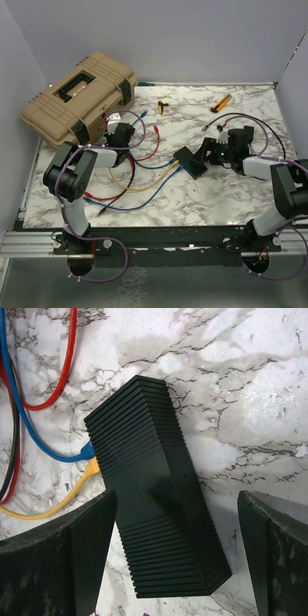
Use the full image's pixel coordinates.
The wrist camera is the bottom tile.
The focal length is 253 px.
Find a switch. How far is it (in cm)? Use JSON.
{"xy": [152, 475], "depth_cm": 15.9}
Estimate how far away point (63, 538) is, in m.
0.09
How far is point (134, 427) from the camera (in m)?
0.16
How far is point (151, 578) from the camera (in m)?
0.17
